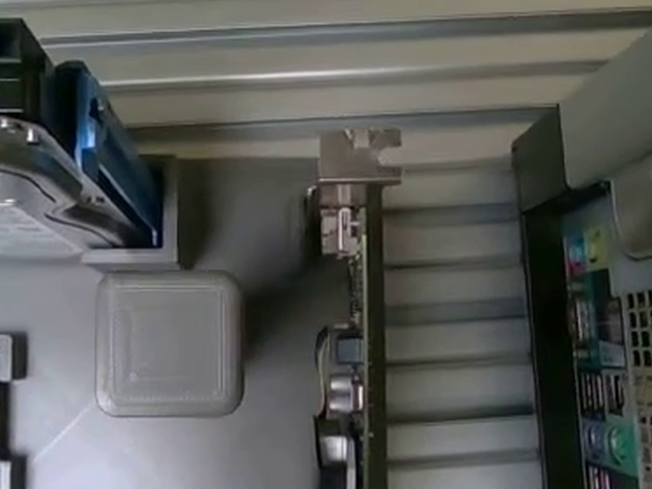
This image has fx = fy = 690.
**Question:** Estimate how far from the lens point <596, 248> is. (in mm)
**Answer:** 250 millimetres

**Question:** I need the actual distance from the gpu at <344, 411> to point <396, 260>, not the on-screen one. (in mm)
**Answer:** 101 millimetres

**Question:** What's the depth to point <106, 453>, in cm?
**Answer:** 25.8 centimetres

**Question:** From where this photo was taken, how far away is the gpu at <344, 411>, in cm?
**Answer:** 19.9 centimetres

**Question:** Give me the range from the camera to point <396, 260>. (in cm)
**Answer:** 28.8 centimetres

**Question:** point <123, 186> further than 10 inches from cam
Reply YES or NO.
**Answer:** NO

